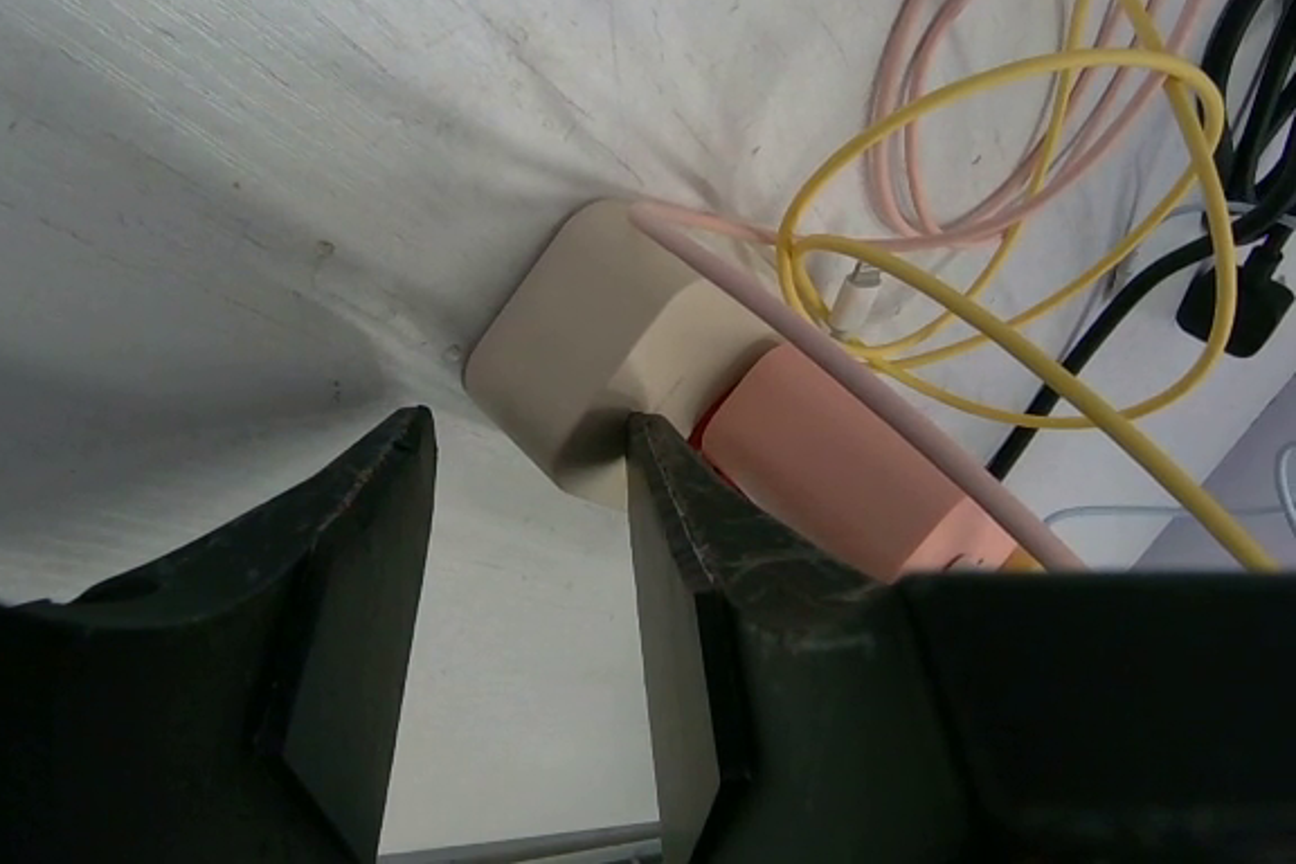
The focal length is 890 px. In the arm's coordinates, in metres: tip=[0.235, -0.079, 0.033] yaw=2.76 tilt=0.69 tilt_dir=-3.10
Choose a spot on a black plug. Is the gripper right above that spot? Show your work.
Black plug: at (1263, 300)
Spot straight below the gripper: (527, 431)
Gap right in the image ≈ 0.380 m
Gap up in the image ≈ -0.117 m, ignoring height (the point only appears above the landing spot because of the viewpoint)
Image right, in the arm's axes = (cos(yaw), sin(yaw)) = (cos(2.76), sin(2.76)) = (-0.928, 0.372)
Image up, in the arm's axes = (-sin(yaw), cos(yaw)) = (-0.372, -0.928)
Move = gap right * image right + gap up * image up = 0.380 * (-0.928, 0.372) + (-0.117) * (-0.372, -0.928) = (-0.309, 0.250) m
Goal = tip + move = (0.235, -0.079) + (-0.309, 0.250) = (-0.074, 0.171) m
Distance to move = sqrt((-0.309)^2 + 0.250^2) = 0.397 m
Lined up (within 0.02 m)? 0.397 >= 0.02, so no
